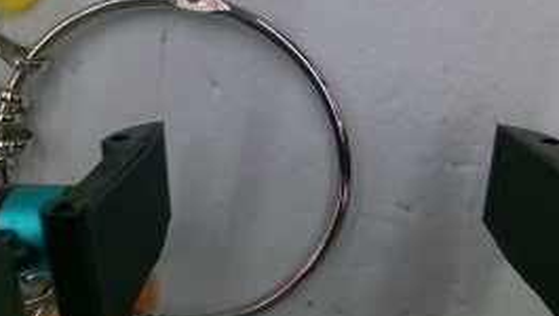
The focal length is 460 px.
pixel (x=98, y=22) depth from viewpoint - 112 mm
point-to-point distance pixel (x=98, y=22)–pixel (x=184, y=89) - 27 mm
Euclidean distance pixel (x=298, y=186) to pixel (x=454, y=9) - 57 mm
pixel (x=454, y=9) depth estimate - 105 mm
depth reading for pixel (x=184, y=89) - 114 mm
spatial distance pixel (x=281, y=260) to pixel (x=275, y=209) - 14 mm
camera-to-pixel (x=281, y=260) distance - 122 mm
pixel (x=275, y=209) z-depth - 119 mm
